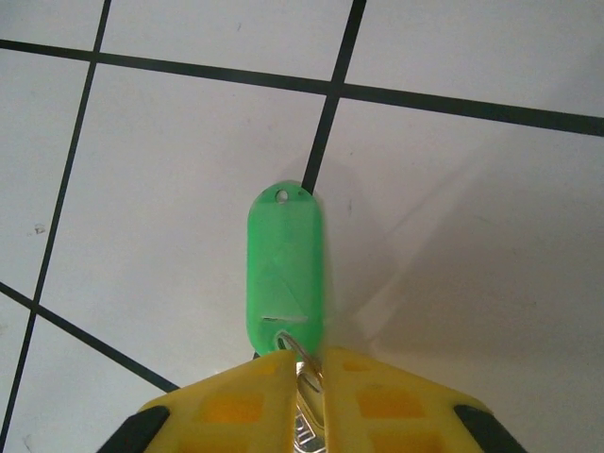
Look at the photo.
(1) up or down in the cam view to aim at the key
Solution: up
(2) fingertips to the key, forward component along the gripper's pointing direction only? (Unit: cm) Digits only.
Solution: 1.8
